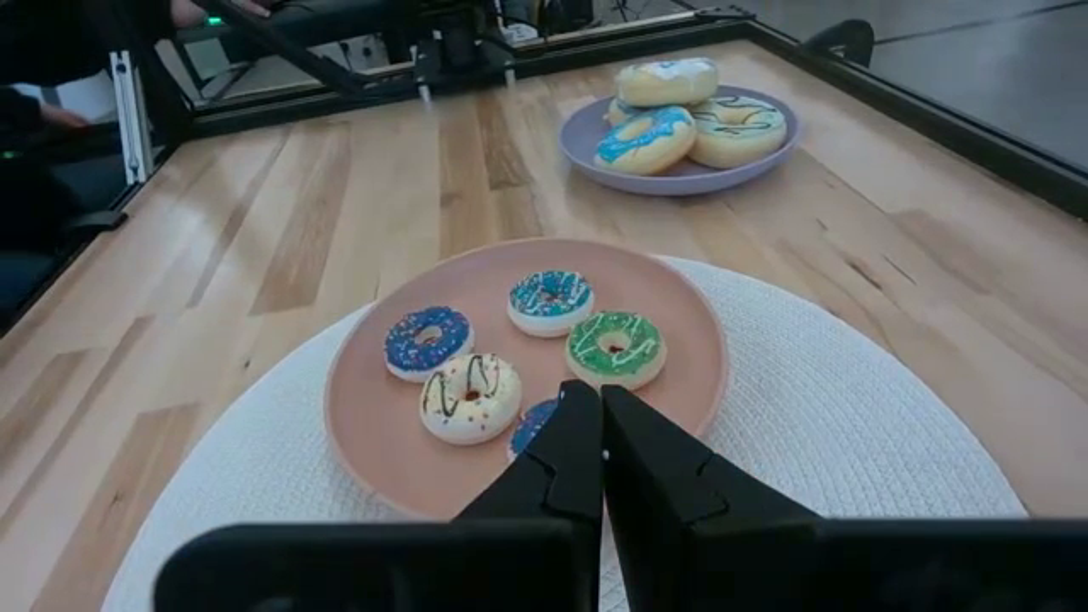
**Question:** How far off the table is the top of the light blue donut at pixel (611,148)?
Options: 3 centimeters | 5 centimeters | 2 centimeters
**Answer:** 5 centimeters

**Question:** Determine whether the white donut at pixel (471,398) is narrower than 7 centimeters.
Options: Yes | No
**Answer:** Yes

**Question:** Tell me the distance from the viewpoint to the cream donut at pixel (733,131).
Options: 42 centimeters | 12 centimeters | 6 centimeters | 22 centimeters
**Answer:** 42 centimeters

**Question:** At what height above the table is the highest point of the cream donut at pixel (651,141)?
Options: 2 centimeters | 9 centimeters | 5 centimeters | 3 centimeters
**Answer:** 5 centimeters

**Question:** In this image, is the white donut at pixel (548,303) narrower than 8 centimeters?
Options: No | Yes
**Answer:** Yes

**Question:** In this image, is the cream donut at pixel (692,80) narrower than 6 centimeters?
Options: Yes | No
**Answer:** Yes

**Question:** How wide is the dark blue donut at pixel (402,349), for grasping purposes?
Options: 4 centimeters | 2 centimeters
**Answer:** 4 centimeters

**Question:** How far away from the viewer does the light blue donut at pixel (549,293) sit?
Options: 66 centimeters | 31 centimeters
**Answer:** 31 centimeters

